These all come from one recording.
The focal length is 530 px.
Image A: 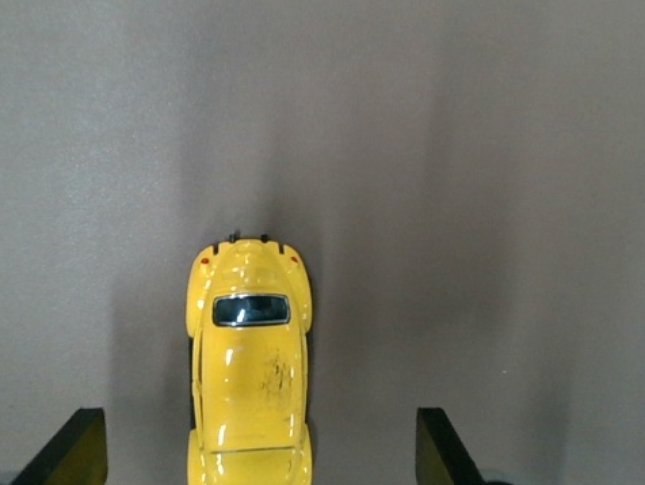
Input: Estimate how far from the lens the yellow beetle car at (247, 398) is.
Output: 16.7 centimeters.
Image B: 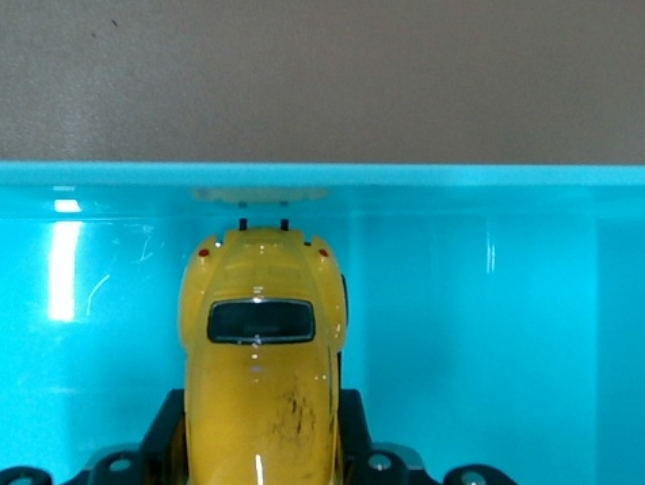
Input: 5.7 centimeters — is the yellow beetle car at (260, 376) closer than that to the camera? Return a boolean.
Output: False
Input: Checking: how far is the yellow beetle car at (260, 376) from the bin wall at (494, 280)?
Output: 12.4 centimeters.
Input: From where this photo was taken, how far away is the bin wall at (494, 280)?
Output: 21.5 centimeters.
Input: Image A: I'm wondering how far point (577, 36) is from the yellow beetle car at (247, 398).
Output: 19.2 centimeters.
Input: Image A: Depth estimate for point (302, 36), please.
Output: 19.6 centimeters.
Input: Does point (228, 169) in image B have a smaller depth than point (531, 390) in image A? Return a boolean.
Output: True
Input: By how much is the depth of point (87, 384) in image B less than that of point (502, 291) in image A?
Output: 4.9 centimeters.
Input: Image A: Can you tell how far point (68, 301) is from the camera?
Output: 19.3 centimeters.
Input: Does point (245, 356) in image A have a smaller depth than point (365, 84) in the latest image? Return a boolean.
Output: True
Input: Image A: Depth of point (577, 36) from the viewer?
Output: 21.6 centimeters.
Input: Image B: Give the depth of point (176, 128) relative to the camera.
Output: 18.1 centimeters.
